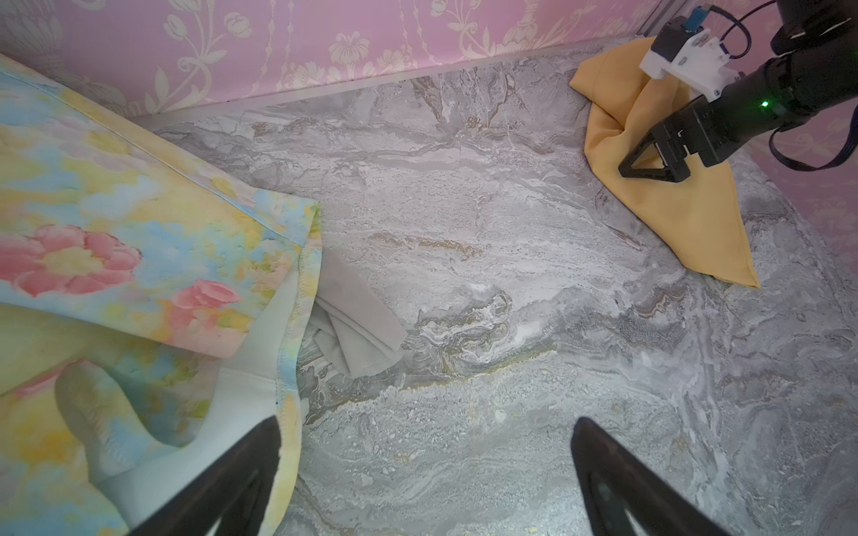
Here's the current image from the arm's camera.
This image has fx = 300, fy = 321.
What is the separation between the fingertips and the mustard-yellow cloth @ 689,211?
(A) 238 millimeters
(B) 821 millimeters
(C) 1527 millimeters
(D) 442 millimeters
D
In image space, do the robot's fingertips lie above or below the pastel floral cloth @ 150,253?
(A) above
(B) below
B
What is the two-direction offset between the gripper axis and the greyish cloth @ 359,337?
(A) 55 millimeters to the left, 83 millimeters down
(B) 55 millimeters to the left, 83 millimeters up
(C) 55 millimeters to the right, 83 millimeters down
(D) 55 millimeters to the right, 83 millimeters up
A
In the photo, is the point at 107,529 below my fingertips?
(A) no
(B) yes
B
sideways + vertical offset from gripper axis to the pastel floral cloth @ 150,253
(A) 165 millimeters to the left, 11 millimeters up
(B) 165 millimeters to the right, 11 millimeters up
A
